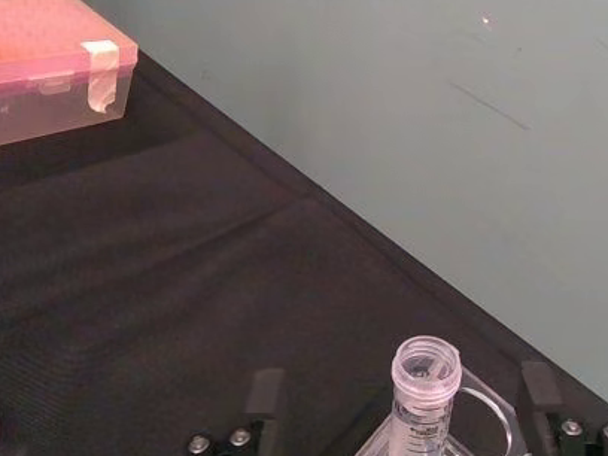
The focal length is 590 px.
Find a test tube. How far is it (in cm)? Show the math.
Location: (426, 365)
Edge pixels: (391, 418), (449, 422)
Apparent span = sqrt((449 - 391)^2 + (422 - 418)^2) = 58 px
Physical span ≈ 1.5 cm
Depth = focal length * physical span / apparent span = 590 * 1.5 / 58 = 15.3 cm
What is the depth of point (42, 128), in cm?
33.9
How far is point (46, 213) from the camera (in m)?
0.305
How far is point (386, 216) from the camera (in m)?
0.816
